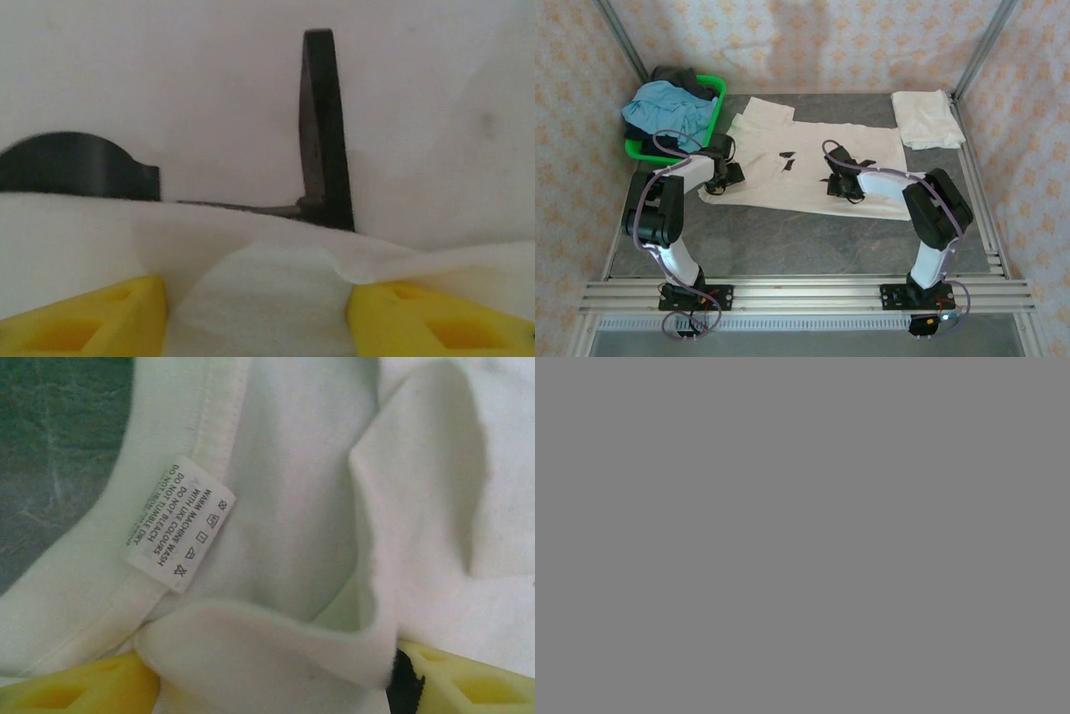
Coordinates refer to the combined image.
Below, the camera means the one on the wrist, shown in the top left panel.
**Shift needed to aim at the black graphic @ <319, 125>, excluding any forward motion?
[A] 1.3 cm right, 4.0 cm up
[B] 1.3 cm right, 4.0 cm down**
A

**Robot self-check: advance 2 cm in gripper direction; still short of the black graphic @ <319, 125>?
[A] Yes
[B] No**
B

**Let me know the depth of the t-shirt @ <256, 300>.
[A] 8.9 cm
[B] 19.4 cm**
A

